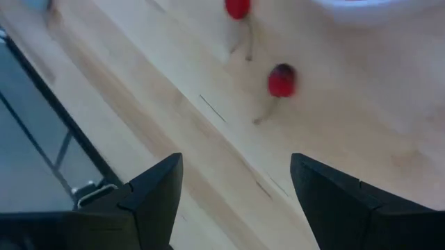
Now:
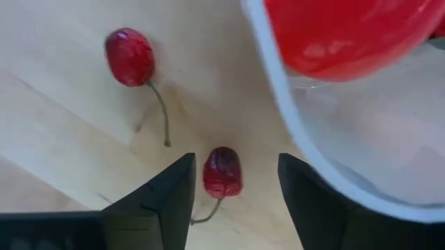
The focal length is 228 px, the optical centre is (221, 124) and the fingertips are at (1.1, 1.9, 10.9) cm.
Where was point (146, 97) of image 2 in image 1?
[241, 30]
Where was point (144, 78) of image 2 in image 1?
[244, 14]
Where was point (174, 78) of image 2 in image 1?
[261, 16]
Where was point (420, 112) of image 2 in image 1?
out of view
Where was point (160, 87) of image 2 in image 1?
[252, 21]
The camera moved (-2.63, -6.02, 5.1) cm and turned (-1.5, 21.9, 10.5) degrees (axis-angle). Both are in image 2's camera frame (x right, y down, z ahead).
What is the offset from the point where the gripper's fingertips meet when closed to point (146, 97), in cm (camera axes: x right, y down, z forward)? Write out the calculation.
Match in image 1: (241, 30)
Lens distortion: small
Corrected for the turn = (241, 30) rotated by (1.5, -21.9, -10.5) degrees = (132, 24)
Disparity in y = 24 - 97 = -73 px
Pixels from centre = 24 - 124 = -100 px
Depth = (focal length * move down - pixels from centre * move ahead) / disparity = (228 * (-6.02) - (-100) * 5.1) / (-73) = (-1372.56 - (-510)) / (-73) = -862.56 / (-73) = 11.8 cm
Right of the camera = (x - centre x) * depth / focal length = (146 - 221) * 11.8 / 228 = -3.9 cm
Down from the camera = (y - centre y) * depth / focal length = (97 - 124) * 11.8 / 228 = -1.4 cm
From the fingertips = (right, down, depth) - fingertips = (-3.9, -1.4, 11.8) - (1.1, 1.9, 10.9) = (-5.0, -3.3, 0.9) cm
Between the fingers? no
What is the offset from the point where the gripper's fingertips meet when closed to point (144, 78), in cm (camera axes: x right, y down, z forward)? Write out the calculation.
Match in image 1: (244, 14)
Lens distortion: small
Corrected for the turn = (244, 14) rotated by (1.5, -21.9, -10.5) degrees = (132, 6)
Disparity in y = 6 - 78 = -72 px
Pixels from centre = 6 - 124 = -118 px
Depth = (focal length * move down - pixels from centre * move ahead) / disparity = (228 * (-6.02) - (-118) * 5.1) / (-72) = (-1372.56 - (-601.8)) / (-72) = -770.76 / (-72) = 10.7 cm
Right of the camera = (x - centre x) * depth / focal length = (144 - 221) * 10.7 / 228 = -3.6 cm
Down from the camera = (y - centre y) * depth / focal length = (78 - 124) * 10.7 / 228 = -2.2 cm
From the fingertips = (right, down, depth) - fingertips = (-3.6, -2.2, 10.7) - (1.1, 1.9, 10.9) = (-4.7, -4.1, -0.2) cm
Between the fingers? no
